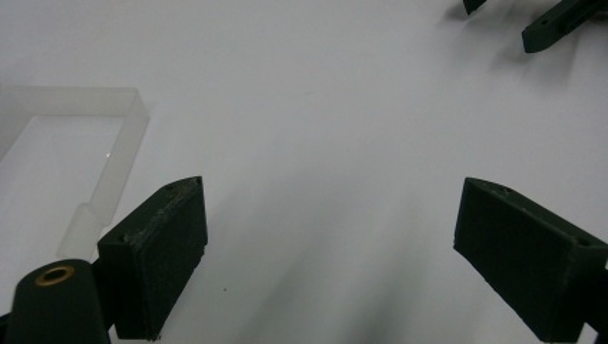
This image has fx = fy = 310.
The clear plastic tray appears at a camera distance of 17.3 cm.
